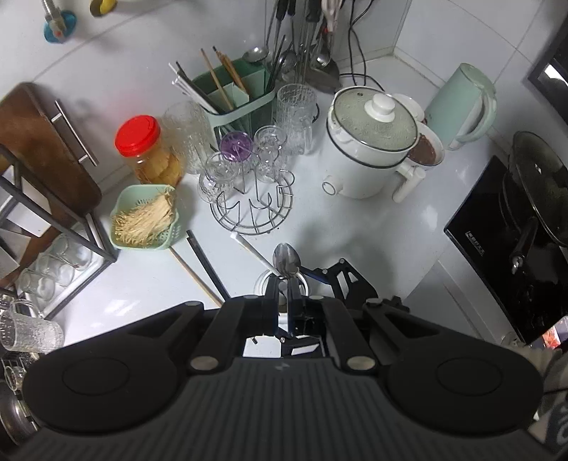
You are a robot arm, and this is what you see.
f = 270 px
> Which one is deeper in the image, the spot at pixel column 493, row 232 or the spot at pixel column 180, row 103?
the spot at pixel column 493, row 232
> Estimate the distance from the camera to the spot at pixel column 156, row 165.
46.8 centimetres
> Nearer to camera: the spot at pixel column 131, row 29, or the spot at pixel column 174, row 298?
the spot at pixel column 131, row 29
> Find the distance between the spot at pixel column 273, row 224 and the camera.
53.8 centimetres
